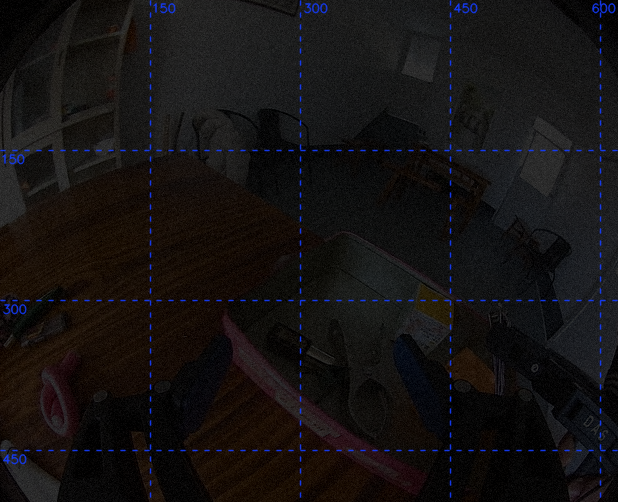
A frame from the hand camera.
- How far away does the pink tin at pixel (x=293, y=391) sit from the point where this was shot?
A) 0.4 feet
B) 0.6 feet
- A
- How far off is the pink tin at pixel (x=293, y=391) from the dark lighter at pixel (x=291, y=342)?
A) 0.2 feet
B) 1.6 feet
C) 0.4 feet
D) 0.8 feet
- A
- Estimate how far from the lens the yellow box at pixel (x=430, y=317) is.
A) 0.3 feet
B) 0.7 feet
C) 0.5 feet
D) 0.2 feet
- B
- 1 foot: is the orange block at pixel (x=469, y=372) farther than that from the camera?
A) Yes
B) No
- B
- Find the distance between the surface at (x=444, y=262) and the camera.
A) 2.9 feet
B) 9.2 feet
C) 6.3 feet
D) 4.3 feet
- C
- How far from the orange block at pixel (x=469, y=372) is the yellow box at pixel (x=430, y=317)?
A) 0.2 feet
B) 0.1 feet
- A
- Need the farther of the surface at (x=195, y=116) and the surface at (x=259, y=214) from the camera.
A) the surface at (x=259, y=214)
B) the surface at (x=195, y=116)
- B
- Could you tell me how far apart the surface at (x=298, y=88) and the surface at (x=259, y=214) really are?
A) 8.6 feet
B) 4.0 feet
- A
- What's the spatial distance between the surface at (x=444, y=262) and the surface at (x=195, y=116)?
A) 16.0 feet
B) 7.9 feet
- B
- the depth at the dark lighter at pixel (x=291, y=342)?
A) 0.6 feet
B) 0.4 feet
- A
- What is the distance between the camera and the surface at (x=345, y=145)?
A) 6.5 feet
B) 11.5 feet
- B
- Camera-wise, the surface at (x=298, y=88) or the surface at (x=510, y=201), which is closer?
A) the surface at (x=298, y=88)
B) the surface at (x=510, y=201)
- A
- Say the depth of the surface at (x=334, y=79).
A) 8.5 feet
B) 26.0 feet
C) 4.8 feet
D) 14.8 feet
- A
